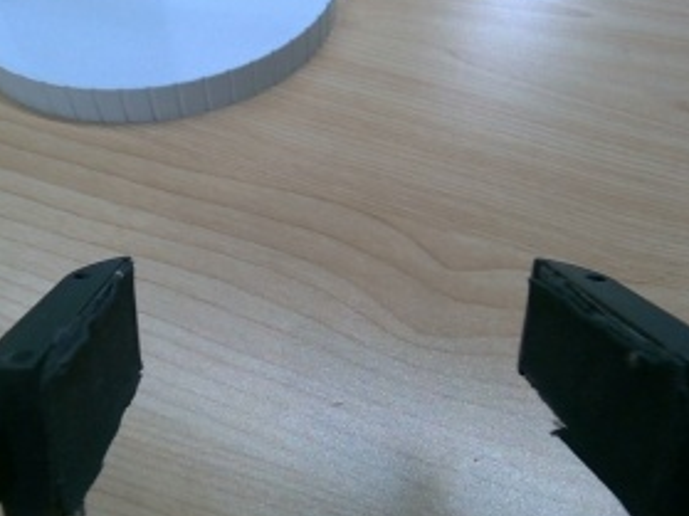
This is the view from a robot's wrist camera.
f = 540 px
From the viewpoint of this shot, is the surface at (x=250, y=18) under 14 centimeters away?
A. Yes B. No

B

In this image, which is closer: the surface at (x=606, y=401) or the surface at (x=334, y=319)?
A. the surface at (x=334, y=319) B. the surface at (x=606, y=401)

B

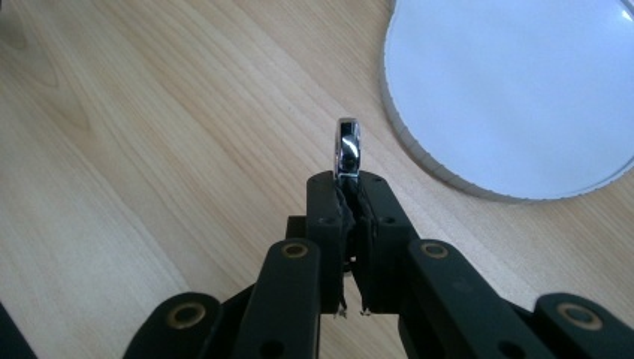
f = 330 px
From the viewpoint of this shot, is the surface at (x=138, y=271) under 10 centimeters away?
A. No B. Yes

A

